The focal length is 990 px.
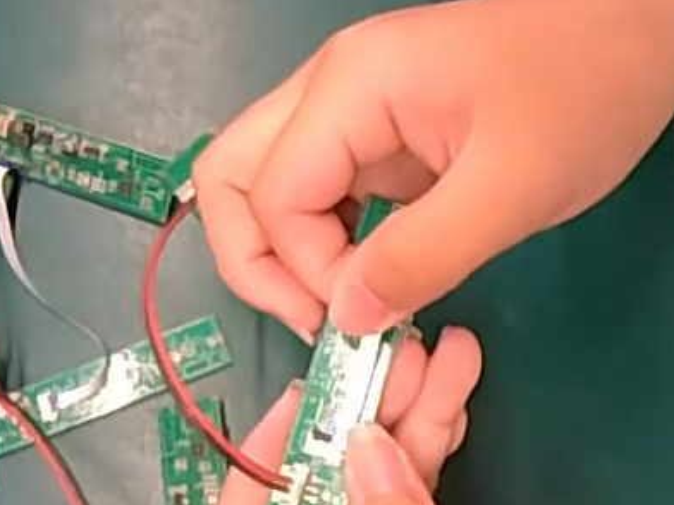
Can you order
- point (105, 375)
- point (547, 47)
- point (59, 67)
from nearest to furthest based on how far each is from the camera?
point (547, 47) < point (105, 375) < point (59, 67)

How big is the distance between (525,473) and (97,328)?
0.475ft

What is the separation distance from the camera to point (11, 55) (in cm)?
35.5

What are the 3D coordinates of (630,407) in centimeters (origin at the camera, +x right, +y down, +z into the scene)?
(9.1, 4.8, 32.8)

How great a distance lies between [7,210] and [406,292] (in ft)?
0.563

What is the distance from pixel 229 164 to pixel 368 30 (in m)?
0.047

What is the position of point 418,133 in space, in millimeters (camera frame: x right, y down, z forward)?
(17, -26, 214)

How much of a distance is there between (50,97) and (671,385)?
23.1 centimetres

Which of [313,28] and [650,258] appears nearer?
[650,258]

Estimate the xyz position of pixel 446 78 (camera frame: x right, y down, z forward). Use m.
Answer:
(0.023, -0.037, 0.210)

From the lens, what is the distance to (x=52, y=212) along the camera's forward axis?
13.39 inches

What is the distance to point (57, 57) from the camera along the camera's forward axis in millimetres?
356

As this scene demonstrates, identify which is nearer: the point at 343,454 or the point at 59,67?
the point at 343,454

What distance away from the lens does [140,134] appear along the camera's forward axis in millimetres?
350

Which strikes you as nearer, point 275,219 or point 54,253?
point 275,219

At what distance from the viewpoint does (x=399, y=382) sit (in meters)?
0.238

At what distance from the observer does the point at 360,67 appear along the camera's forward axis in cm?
20.9

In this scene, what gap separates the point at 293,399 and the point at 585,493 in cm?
13.2

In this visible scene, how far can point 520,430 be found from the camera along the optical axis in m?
0.327

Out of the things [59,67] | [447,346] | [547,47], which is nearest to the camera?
[547,47]

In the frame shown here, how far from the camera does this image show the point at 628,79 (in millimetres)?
221

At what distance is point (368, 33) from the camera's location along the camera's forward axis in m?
0.211

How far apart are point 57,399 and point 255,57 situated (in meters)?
0.139
